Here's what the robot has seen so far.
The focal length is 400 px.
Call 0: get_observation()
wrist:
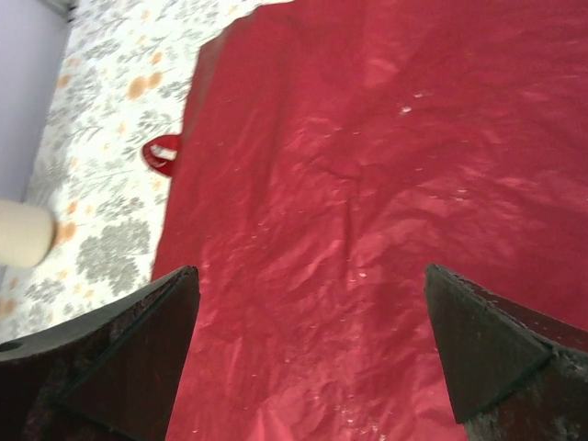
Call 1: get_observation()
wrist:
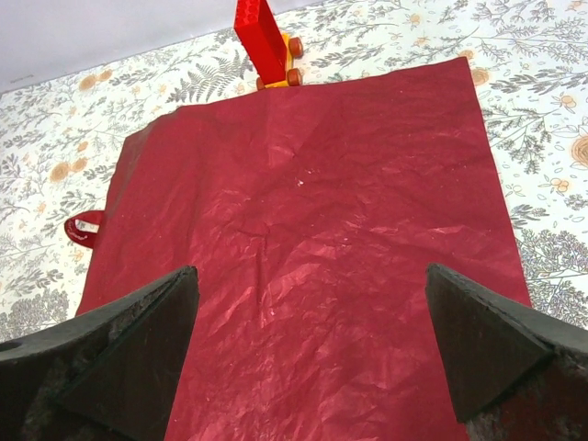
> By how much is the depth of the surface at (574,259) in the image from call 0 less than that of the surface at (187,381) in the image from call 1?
150 mm
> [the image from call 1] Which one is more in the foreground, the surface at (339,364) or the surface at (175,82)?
the surface at (339,364)
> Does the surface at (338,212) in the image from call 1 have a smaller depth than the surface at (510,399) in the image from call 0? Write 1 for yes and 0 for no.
0
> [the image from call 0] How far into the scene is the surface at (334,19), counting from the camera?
427 mm
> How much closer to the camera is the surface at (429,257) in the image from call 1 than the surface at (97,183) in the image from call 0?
213 mm
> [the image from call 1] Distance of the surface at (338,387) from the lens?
374 mm
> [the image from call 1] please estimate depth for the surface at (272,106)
547 mm
